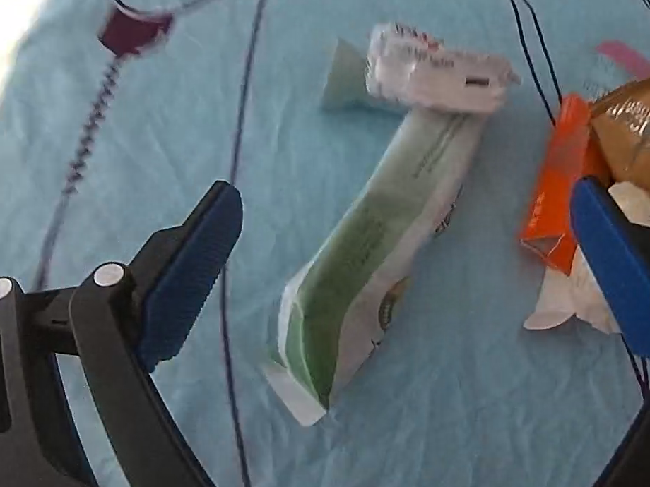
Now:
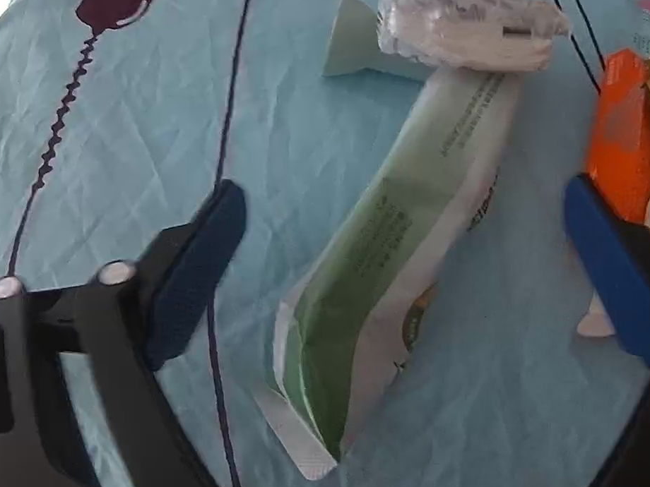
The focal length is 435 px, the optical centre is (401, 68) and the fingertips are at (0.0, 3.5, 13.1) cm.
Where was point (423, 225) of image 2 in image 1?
[396, 232]
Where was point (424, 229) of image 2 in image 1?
[397, 235]
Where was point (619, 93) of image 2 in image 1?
[568, 129]
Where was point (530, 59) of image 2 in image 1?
[487, 104]
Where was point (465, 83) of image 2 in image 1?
[434, 121]
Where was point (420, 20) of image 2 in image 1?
[399, 70]
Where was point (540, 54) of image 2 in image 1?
[496, 100]
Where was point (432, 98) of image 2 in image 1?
[408, 132]
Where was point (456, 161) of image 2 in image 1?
[425, 183]
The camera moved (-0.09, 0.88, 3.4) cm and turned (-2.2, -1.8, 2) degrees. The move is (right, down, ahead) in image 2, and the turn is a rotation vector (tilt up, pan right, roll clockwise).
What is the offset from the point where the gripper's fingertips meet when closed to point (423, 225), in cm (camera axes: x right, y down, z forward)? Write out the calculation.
Same point in image 1: (396, 232)
Lens distortion: too large to triangulate
Estimated depth ≈ 11.1 cm
Right of the camera ≈ 0.6 cm
Down from the camera ≈ 4.2 cm
Offset = (right, down, depth) - fingertips = (0.6, 4.2, 11.1) - (0.0, 3.5, 13.1) = (0.6, 0.7, -2.0) cm
Between the fingers? yes
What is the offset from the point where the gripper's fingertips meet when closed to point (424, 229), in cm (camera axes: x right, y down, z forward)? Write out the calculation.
Same point in image 1: (397, 235)
Lens distortion: too large to triangulate
Estimated depth ≈ 11.1 cm
Right of the camera ≈ 0.6 cm
Down from the camera ≈ 4.3 cm
Offset = (right, down, depth) - fingertips = (0.6, 4.3, 11.1) - (0.0, 3.5, 13.1) = (0.6, 0.8, -2.0) cm
Between the fingers? yes
